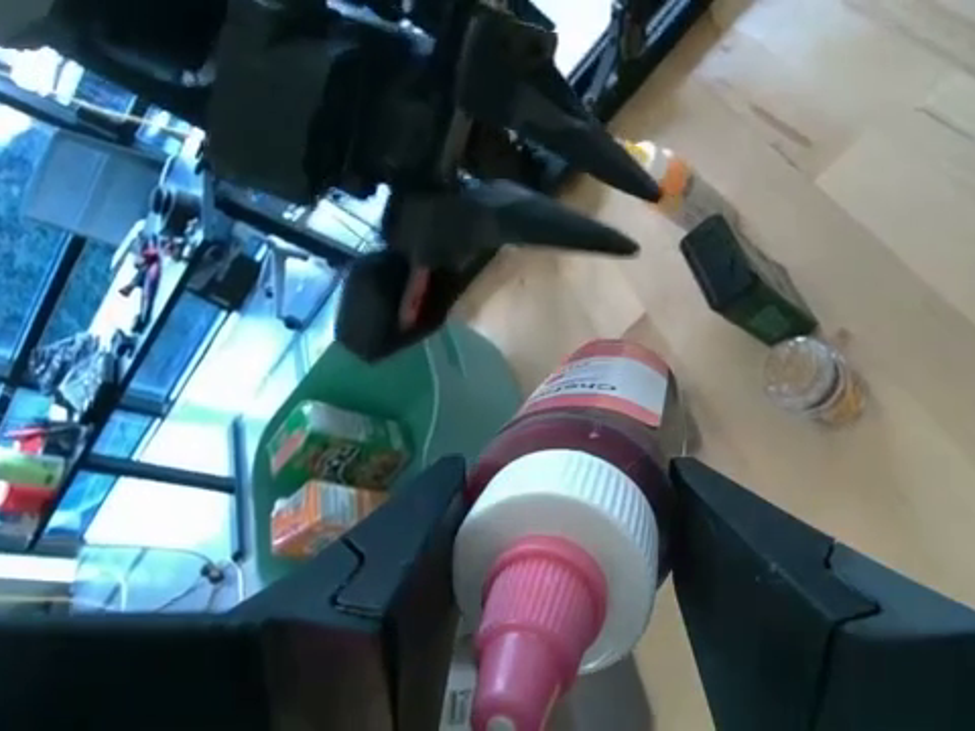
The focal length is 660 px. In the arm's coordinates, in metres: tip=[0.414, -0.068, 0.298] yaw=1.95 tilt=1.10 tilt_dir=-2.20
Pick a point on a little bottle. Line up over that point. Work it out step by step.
Little bottle: at (588, 396)
Where the gripper would land: (562, 486)
Error right in the picture: about 0.007 m
Error up in the picture: about 0.013 m
Picture right, in the arm's axes = (cos(yaw), sin(yaw)) = (cos(1.95), sin(1.95)) = (-0.370, 0.929)
Picture up, in the arm's axes = (-sin(yaw), cos(yaw)) = (-0.929, -0.370)
Move = error right * picture right + error up * picture up = 0.007 * (-0.370, 0.929) + 0.013 * (-0.929, -0.370) = (-0.015, 0.002) m
Target = tip + move = (0.414, -0.068) + (-0.015, 0.002) = (0.399, -0.066) m
Distance to move = sqrt((-0.015)^2 + 0.002^2) = 0.015 m
Lined up to begin with (within 0.02 m)? 0.015 < 0.02, so yes
